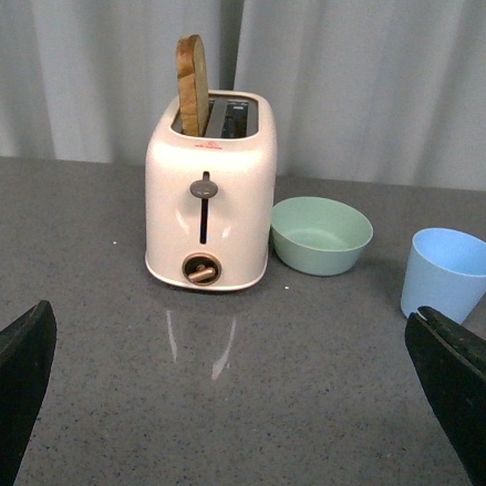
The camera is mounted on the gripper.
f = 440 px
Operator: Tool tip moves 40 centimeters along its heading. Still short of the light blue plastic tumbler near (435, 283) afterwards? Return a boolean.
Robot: False
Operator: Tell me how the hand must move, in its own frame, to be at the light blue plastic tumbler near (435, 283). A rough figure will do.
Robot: The hand-frame displacement from the fingertips to the light blue plastic tumbler near (435, 283) is 22 centimeters right, 18 centimeters down and 25 centimeters forward.
